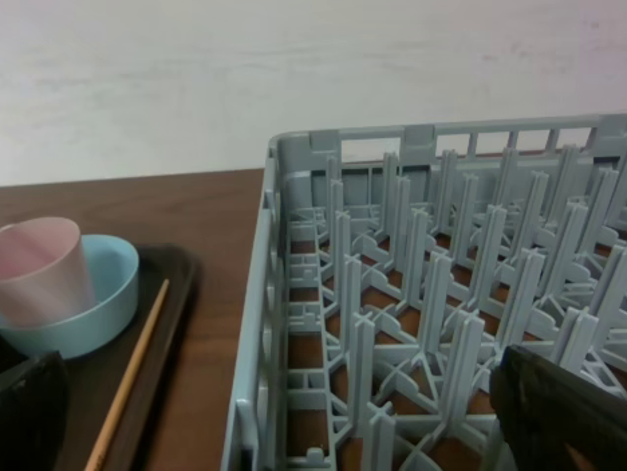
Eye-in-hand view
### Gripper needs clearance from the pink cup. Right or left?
right

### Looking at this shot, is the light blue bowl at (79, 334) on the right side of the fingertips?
no

